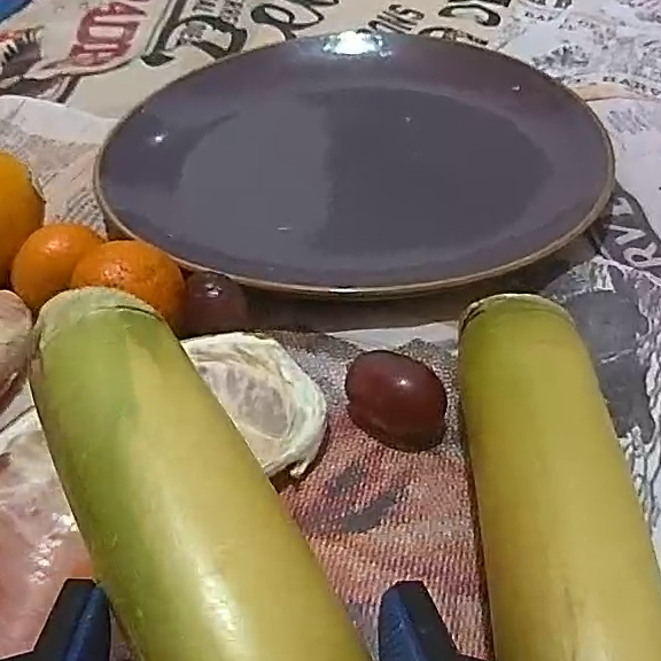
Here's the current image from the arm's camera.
Would you mind estimating how wide the dark small fruit located at column 398, row 396 is, in millimeters?

Side to side, the width of the dark small fruit located at column 398, row 396 is about 24 millimeters.

Please report the distance between the lens and the dark plate. Answer in millimeters.

The camera is separated from the dark plate by 253 millimeters.

Please tell me the depth of the dark small fruit located at column 398, row 396 as seen from the camera. Answer in millimeters.

Seen from the camera, the dark small fruit located at column 398, row 396 lies at a depth of 165 millimeters.

